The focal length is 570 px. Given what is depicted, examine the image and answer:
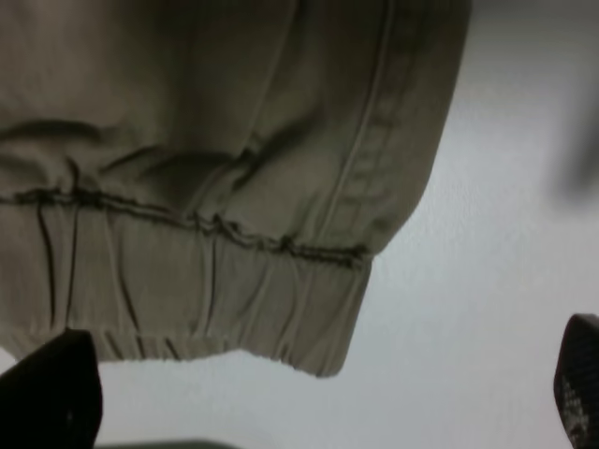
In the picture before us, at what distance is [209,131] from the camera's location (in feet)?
0.509

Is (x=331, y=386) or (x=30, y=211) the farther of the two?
(x=331, y=386)

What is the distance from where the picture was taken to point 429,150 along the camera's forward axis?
5.94 inches

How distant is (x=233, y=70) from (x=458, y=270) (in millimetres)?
87

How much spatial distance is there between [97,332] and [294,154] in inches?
3.60

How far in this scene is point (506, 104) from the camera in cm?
14.5

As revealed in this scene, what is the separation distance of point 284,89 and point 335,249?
47 millimetres

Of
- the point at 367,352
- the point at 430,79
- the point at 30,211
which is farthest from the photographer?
the point at 367,352

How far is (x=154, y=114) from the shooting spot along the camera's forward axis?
6.19 inches

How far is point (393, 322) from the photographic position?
0.602 ft

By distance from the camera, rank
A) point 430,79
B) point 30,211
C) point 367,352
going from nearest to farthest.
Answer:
1. point 430,79
2. point 30,211
3. point 367,352

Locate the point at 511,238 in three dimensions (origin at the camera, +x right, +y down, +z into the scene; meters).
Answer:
(0.060, 0.005, 0.162)

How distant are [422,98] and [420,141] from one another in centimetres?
1.2

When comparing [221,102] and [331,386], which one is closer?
[221,102]

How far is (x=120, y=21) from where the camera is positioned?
0.487 ft

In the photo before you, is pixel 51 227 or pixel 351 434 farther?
pixel 351 434

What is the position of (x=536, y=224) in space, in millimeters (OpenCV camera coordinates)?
(66, 1, 159)

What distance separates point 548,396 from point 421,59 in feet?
0.391

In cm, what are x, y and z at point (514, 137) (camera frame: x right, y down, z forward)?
(5.6, -2.2, 14.9)

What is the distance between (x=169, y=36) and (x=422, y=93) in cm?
6.6

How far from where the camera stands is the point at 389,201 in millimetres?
156

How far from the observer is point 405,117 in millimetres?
145

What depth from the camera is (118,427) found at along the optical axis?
232 mm
